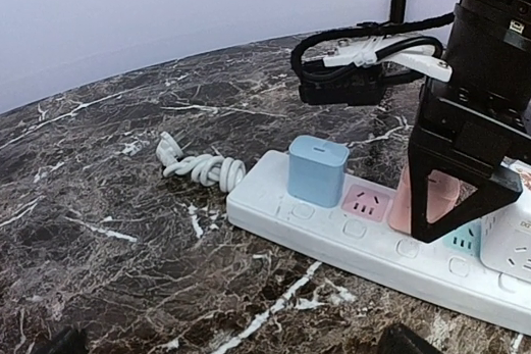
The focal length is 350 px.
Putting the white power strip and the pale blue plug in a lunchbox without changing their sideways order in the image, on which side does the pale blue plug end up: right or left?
left
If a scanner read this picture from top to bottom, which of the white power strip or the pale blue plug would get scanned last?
the white power strip
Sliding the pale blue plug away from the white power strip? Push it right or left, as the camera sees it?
left
